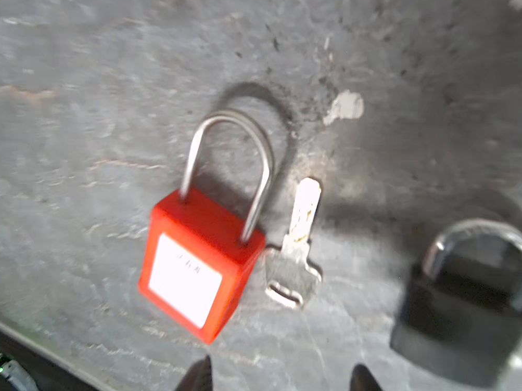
> Looking through the back of a transparency of this image, is the red plastic steel-shackled padlock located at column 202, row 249 on the left or right of the silver key located at column 292, row 277?
right
> Starting your eye at the silver key located at column 292, row 277 in the image and moving it to the red plastic steel-shackled padlock, does your gaze move right or left?
left
